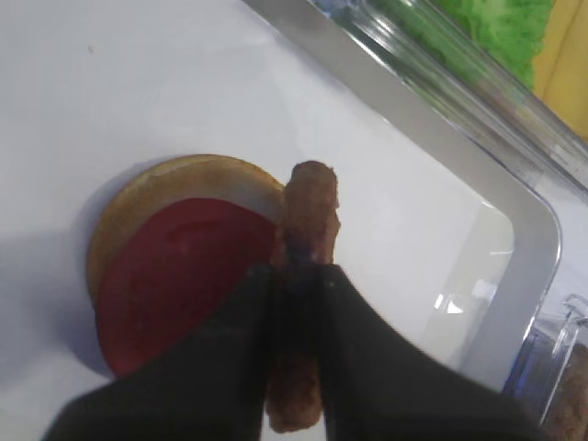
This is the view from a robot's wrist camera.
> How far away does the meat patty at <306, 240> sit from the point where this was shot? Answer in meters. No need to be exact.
0.12 m
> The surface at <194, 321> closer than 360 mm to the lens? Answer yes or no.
yes
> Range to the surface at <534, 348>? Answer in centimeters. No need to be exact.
25 cm
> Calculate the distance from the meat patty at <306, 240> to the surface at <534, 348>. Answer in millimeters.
195 mm
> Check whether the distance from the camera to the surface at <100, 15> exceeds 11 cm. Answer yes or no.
yes
